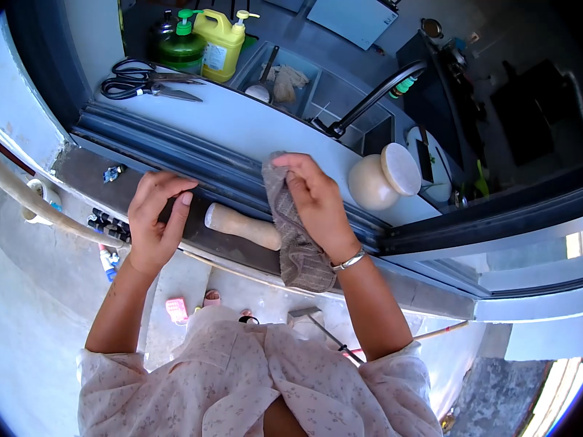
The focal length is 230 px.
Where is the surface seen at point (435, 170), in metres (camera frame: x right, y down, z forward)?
(0.682, -0.224, 0.885)

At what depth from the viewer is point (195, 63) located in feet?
1.387

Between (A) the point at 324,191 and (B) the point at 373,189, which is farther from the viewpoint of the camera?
(B) the point at 373,189

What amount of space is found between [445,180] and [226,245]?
41.71 inches

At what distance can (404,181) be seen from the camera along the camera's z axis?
31.6 centimetres

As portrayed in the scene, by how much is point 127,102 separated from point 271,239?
0.344m

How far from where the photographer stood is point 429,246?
0.285 meters

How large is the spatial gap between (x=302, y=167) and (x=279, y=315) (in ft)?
4.261

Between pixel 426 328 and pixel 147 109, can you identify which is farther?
pixel 426 328

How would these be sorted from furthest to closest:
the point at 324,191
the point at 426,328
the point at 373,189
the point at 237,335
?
the point at 426,328, the point at 373,189, the point at 237,335, the point at 324,191

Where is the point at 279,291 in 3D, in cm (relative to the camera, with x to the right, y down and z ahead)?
(-7.2, 46.7, 139.2)

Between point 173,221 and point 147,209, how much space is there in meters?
0.035

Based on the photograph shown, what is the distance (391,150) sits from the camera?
32.7 centimetres

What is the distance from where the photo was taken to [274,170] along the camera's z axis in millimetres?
290

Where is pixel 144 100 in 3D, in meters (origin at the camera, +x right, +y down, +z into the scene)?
(-0.250, -0.202, 0.283)

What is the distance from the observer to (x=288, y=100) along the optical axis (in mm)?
721

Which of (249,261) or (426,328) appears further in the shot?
(426,328)

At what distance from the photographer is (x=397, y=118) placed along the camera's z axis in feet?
2.913

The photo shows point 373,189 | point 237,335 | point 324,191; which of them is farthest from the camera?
point 373,189

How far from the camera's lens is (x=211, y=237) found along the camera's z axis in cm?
33.2

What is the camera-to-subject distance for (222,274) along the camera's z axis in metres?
1.244

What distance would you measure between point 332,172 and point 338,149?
6.1 cm

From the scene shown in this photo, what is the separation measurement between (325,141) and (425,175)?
67.6cm
